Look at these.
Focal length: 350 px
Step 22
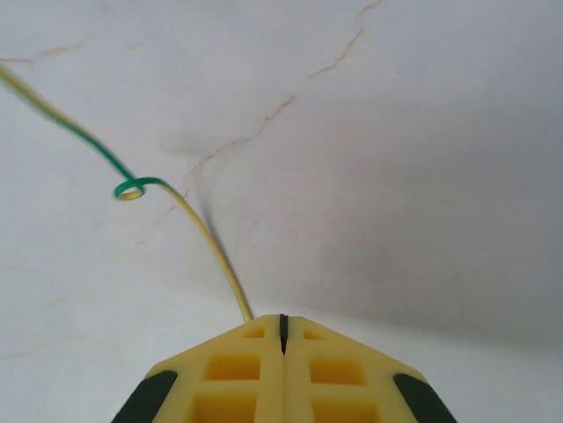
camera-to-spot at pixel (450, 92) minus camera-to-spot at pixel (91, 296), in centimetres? -2.2 cm
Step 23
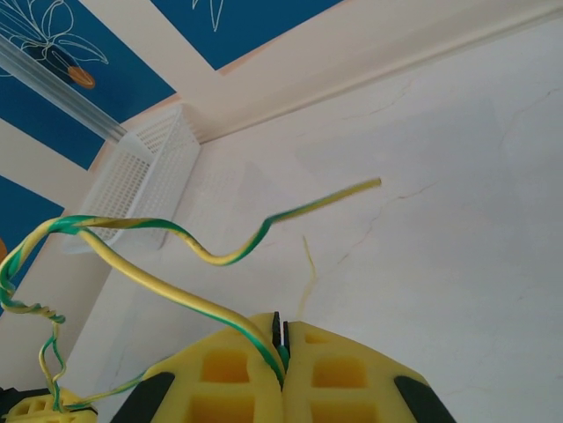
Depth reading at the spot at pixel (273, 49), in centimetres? 58.5 cm
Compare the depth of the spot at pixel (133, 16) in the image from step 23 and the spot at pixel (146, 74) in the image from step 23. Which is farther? the spot at pixel (146, 74) in the image from step 23
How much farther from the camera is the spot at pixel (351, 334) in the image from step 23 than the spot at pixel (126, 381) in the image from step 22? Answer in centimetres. 20.8 cm
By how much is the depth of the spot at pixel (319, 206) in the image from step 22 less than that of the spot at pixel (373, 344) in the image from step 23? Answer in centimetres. 19.7 cm
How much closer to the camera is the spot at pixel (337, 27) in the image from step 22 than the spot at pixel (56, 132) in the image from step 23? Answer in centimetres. 64.3 cm
